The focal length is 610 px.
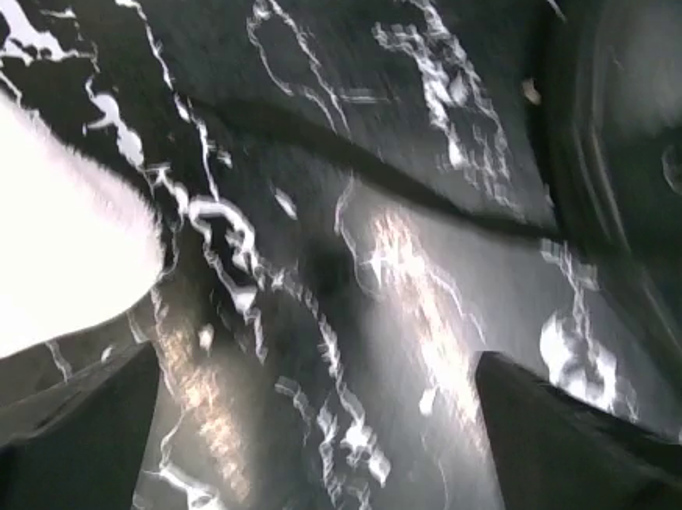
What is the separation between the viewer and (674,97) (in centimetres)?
19.8

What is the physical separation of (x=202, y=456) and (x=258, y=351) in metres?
0.047

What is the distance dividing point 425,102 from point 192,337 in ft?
0.411

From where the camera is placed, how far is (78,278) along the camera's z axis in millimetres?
200

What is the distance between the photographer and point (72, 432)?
0.102 metres

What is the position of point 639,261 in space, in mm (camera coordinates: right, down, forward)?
(105, 2, 216)

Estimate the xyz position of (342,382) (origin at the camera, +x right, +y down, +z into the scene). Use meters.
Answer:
(0.000, 0.050, 0.236)

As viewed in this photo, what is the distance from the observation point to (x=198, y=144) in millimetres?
226

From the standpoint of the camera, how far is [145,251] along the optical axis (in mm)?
206

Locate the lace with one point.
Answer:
[372, 178]

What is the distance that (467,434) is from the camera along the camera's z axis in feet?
0.793

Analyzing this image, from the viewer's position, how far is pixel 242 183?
228mm

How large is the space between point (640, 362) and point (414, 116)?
0.443ft

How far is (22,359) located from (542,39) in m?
0.231

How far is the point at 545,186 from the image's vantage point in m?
0.238

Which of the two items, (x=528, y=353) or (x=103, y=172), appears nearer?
(x=103, y=172)
